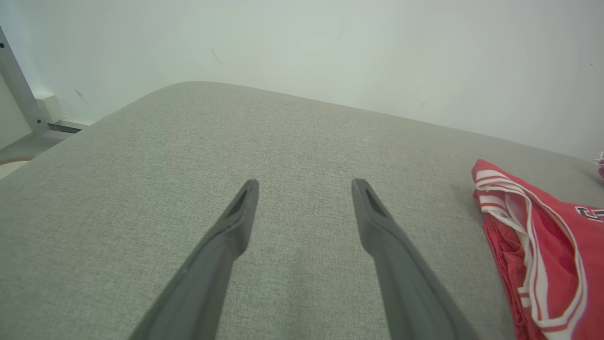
What's the z-distance of the surface at <488, 80> from the camera? -> Roughly 57.7 centimeters.
What's the z-distance of the surface at <334, 148> from the camera? -> Roughly 30.5 centimeters.
What's the z-distance of the surface at <459, 242> from the camera? -> Roughly 22.1 centimeters.
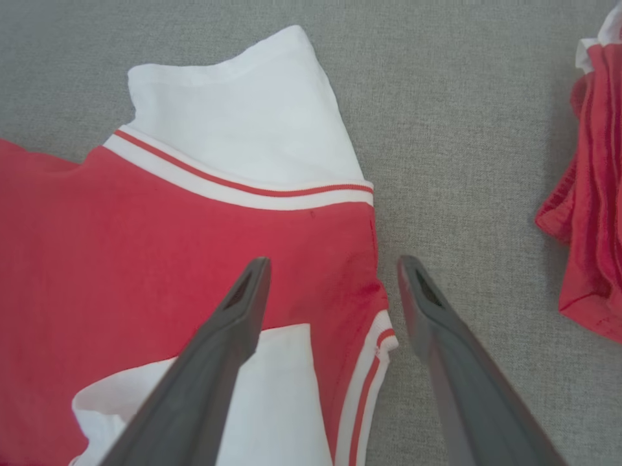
What's the z-distance of the surface at <78, 440> from the camera? -> Roughly 17.0 centimeters.
What's the z-distance of the surface at <313, 261> from the camera? -> Roughly 15.9 centimeters.
What's the z-distance of the surface at <282, 146> from the camera? -> Roughly 18.9 centimeters.
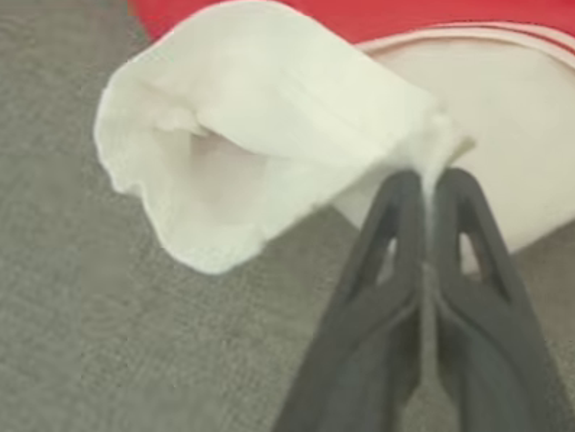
What's the z-distance of the surface at <119, 408> from the camera? -> Roughly 19.9 centimeters.
What's the z-distance of the surface at <202, 374> from the camera? -> Roughly 19.9 centimeters.
What's the z-distance of the surface at <73, 389> from the camera? -> Roughly 20.3 centimeters.
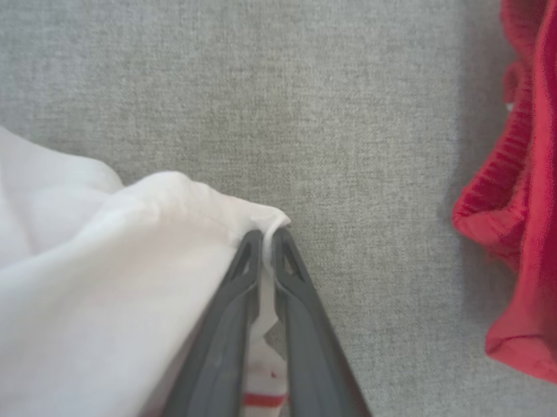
What's the z-distance of the surface at <468, 259> from the camera? -> Roughly 10.3 centimeters.
What's the z-distance of the surface at <556, 83> from the camera? -> Roughly 7.4 centimeters.
What's the z-distance of the surface at <441, 44> from the camera? -> Roughly 10.8 centimeters.
